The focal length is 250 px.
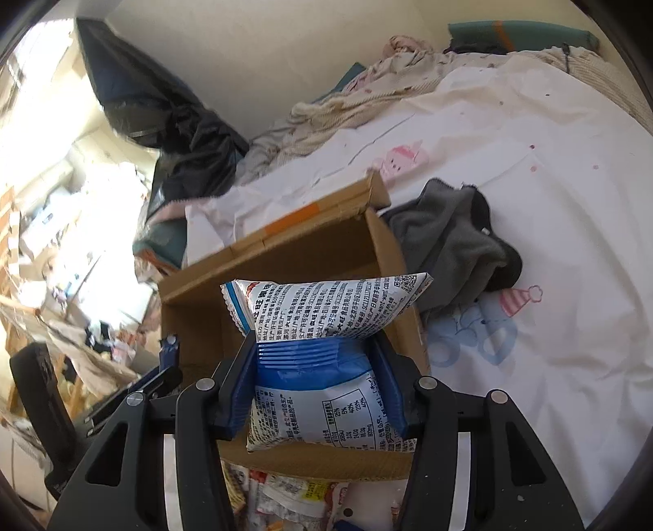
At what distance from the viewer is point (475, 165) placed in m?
0.31

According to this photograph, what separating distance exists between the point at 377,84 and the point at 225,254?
749mm

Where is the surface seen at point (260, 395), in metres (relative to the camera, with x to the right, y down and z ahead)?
(-0.022, 0.048, 0.088)

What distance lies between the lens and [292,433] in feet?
0.27

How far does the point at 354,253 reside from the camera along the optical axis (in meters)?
0.23

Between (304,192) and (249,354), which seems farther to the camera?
(304,192)

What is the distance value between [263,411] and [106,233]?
3.09 metres

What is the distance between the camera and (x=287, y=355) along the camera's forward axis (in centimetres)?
8.9

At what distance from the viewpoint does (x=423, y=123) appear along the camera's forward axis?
1.533 feet

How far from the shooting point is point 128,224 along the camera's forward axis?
234.3 centimetres

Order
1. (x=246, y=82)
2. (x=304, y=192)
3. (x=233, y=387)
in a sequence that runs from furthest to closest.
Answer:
(x=246, y=82) > (x=304, y=192) > (x=233, y=387)

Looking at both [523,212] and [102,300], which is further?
[102,300]

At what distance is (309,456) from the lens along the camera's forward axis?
6.98 inches

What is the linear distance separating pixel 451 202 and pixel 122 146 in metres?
3.81

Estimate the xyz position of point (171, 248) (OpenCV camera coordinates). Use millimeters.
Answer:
(-364, -58, 556)

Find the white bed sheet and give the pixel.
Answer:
(551, 204)

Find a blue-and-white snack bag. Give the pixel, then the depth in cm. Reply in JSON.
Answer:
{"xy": [323, 315], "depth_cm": 9.4}

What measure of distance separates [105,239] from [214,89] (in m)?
2.05

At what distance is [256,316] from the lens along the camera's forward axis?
10.2 cm
